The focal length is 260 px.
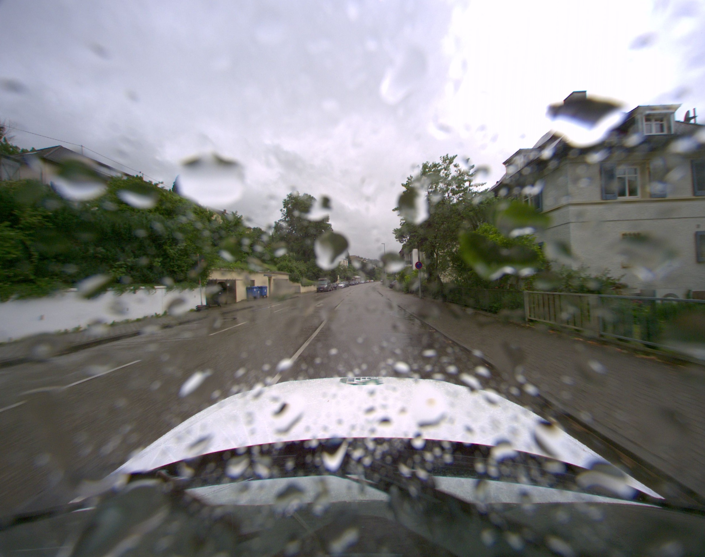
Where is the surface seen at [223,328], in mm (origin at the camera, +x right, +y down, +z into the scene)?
(-4884, 1848, 9605)

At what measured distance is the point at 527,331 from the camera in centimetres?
676

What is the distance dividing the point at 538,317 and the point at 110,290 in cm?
1599

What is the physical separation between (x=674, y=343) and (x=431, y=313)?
7417mm

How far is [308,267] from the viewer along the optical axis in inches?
2151

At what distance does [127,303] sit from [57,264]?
2997 millimetres

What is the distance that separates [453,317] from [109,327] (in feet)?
45.6

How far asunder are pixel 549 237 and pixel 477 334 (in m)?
8.39

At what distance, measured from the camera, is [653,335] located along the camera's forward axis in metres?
4.52

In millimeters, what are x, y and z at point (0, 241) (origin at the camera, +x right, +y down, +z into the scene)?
(-10620, -1024, 7842)

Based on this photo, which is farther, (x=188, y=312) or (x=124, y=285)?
(x=188, y=312)

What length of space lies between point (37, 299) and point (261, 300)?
56.5 feet

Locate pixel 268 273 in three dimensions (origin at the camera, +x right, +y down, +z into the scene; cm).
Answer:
(-1119, -47, 3325)

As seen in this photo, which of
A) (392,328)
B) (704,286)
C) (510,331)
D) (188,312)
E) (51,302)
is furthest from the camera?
(188,312)

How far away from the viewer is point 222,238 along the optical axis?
2949cm

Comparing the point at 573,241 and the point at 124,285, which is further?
the point at 124,285

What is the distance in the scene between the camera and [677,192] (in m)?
10.8

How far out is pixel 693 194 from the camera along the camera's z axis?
10768 millimetres

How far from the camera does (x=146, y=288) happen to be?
42.3 ft

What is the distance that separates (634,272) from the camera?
10.8 metres

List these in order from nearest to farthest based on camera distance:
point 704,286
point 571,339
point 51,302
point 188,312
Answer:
point 571,339
point 51,302
point 704,286
point 188,312

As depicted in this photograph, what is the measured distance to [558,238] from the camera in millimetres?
11586
